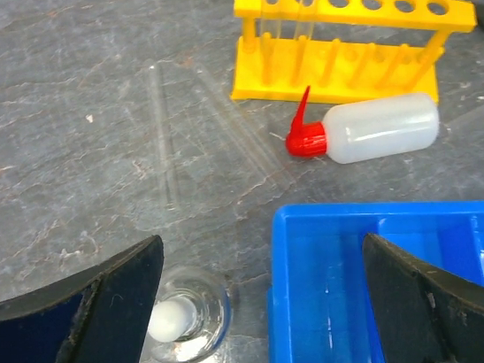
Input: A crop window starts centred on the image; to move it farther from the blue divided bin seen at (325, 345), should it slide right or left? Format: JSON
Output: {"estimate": "left"}
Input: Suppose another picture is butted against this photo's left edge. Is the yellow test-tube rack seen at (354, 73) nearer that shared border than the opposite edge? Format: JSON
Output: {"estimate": "no"}
